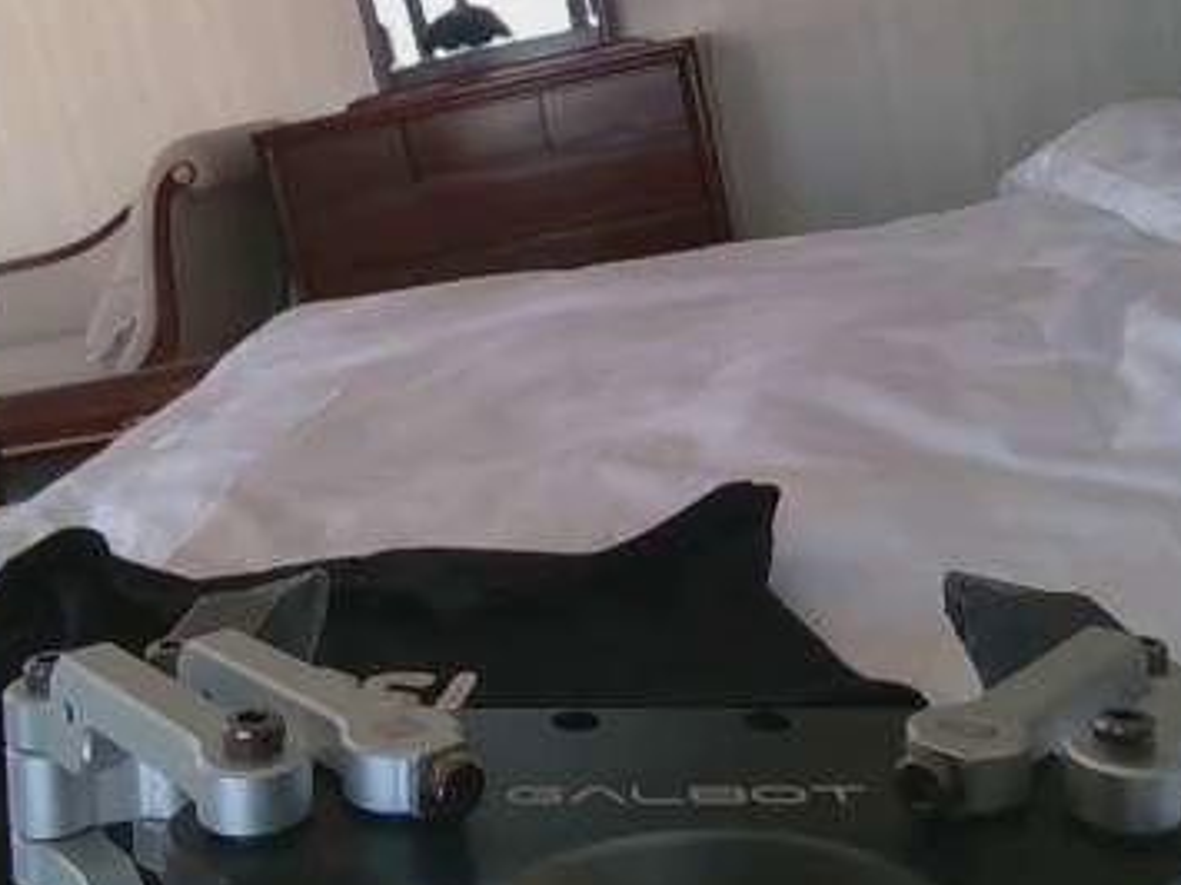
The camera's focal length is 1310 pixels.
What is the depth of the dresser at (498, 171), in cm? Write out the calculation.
Physical size ≈ 113.5 cm
Edge pixels: (281, 209), (714, 134)
Apparent size = sqrt((714 - 281)^2 + (209 - 134)^2) = 439 px
Distance from the camera = focal length * physical size / apparent size = 1310 * 113.5 / 439 = 338.7 cm
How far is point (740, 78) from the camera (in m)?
3.644
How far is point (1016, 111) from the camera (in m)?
3.556
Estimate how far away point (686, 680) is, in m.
0.599
